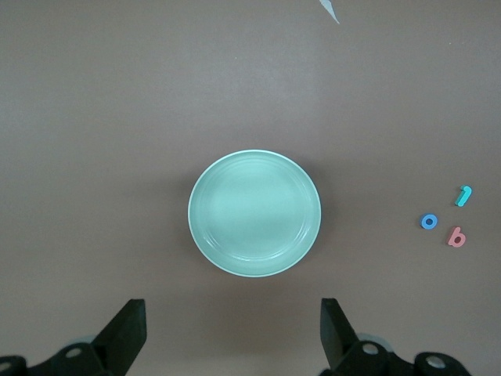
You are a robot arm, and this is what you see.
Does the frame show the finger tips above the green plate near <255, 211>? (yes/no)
No.

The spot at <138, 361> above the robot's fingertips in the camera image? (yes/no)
No.

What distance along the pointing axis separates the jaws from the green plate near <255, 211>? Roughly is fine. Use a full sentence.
To be level with the green plate near <255, 211>, the gripper must still advance 12 inches.

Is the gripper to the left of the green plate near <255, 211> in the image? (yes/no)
yes

